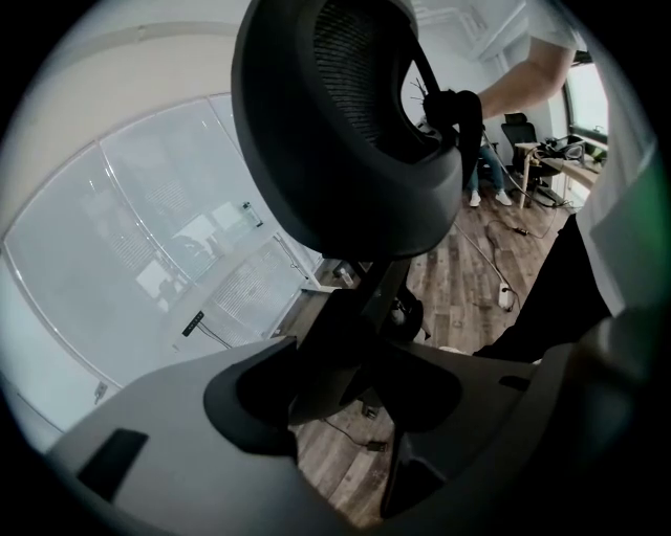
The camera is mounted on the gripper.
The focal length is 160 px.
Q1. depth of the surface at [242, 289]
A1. 1.40 m

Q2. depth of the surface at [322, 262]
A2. 2.26 m

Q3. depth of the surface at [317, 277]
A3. 2.04 m

